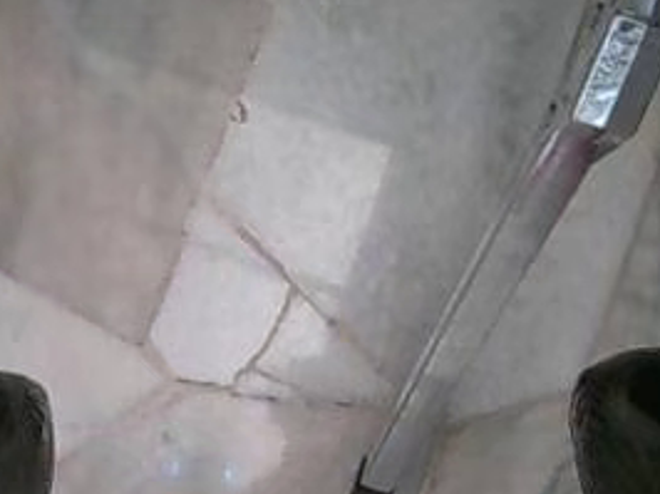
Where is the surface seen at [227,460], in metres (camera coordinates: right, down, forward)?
(-0.068, 0.140, 0.649)

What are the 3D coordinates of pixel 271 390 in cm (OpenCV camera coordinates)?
(-3.9, 9.5, 65.5)

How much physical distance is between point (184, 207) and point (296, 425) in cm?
16.2

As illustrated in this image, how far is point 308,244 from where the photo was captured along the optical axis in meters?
0.667

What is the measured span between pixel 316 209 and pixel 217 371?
123 mm

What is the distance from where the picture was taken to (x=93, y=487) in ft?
2.120

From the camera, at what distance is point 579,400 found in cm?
10.3

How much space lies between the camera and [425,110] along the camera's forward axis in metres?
0.678

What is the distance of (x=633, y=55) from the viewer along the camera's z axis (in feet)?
1.038

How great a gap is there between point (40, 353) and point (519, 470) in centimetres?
32.1

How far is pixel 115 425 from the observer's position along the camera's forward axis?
65.1 cm

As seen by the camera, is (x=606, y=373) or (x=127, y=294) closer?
(x=606, y=373)

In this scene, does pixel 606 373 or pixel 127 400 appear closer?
pixel 606 373

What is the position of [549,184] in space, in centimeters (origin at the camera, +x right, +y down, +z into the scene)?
(7.1, -1.9, 35.3)

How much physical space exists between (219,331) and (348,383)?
0.091 metres

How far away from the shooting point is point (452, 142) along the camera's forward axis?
2.217 ft

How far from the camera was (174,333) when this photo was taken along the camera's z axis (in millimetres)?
659

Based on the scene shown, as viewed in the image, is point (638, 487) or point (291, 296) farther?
point (291, 296)

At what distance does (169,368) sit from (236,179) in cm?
13.2

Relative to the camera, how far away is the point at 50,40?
679 mm

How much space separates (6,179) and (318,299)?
0.225 meters
